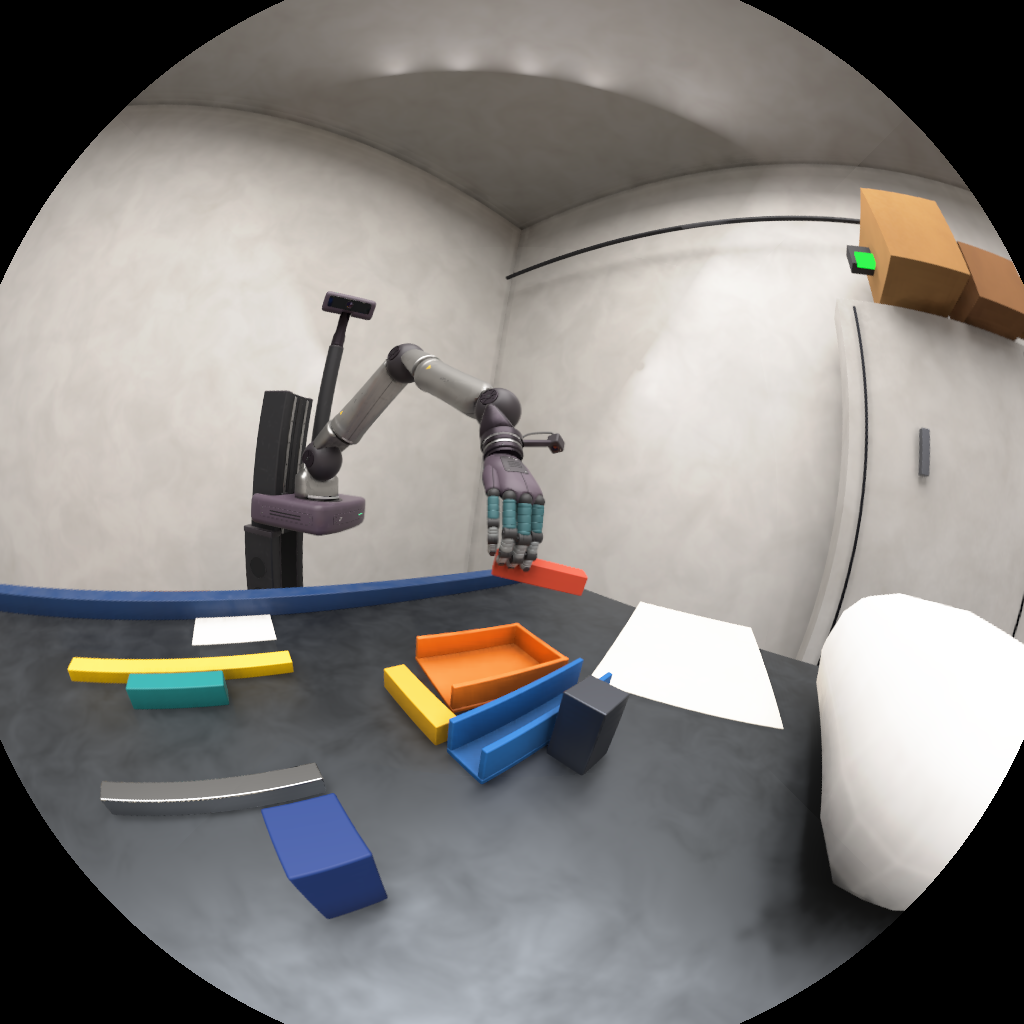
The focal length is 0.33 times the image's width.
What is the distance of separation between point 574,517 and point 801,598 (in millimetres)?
1769

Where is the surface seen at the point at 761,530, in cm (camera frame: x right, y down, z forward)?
(149.5, 11.1, 163.9)

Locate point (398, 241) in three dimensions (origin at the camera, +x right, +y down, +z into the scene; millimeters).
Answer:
(-1019, -2430, 2229)

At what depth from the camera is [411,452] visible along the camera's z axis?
2855mm

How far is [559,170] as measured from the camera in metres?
2.021

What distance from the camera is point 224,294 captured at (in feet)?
4.646

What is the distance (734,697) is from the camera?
394 millimetres

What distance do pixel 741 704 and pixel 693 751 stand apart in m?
0.156

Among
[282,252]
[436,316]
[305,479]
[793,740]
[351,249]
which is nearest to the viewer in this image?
[793,740]

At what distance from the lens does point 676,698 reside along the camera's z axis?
15.92 inches

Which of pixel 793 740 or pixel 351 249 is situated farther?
pixel 351 249

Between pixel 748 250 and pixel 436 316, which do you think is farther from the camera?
pixel 436 316

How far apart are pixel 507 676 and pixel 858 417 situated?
73.72 inches

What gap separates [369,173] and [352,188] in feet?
0.923

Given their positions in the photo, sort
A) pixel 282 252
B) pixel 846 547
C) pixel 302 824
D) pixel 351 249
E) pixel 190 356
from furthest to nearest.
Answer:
pixel 351 249
pixel 282 252
pixel 190 356
pixel 846 547
pixel 302 824

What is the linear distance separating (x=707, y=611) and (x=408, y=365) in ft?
6.994

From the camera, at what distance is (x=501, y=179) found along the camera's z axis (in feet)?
7.342

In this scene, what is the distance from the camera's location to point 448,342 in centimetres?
286.8

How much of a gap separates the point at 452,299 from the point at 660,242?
1981mm

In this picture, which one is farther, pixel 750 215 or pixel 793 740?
pixel 750 215

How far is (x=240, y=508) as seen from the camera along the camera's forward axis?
6.215 feet

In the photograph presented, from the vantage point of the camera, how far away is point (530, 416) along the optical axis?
117.22 inches

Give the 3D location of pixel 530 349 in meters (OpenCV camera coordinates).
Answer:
(0.178, -1.563, 2.990)
